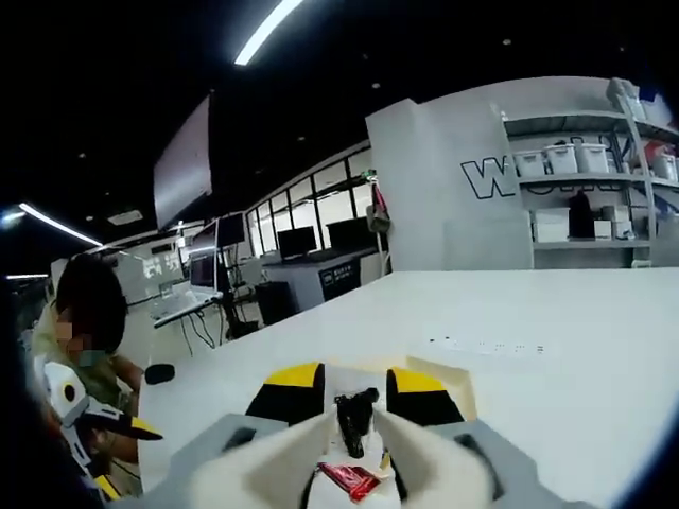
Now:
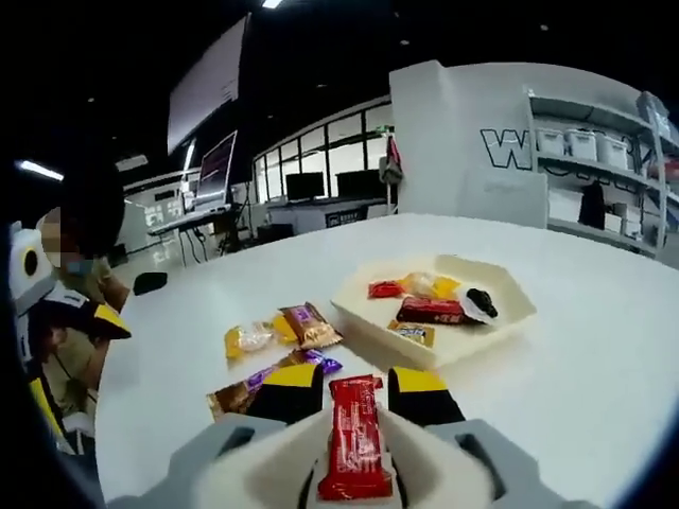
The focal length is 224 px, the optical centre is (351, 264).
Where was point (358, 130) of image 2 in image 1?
[343, 177]
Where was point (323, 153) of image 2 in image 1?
[312, 202]
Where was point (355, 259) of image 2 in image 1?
[339, 354]
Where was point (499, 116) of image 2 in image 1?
[476, 144]
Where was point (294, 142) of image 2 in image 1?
[283, 194]
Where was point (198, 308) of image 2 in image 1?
[210, 409]
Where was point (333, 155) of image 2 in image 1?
[322, 204]
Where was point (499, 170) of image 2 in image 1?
[484, 202]
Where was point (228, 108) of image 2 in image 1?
[204, 201]
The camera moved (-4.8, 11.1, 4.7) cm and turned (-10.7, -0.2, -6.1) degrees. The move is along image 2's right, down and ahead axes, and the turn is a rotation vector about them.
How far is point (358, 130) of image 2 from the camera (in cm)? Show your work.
Same point in image 1: (343, 177)
Lens distortion: too large to triangulate
Depth ~ 326.8 cm
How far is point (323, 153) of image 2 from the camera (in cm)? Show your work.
Same point in image 1: (312, 202)
Lens distortion: too large to triangulate
Depth ~ 388.1 cm
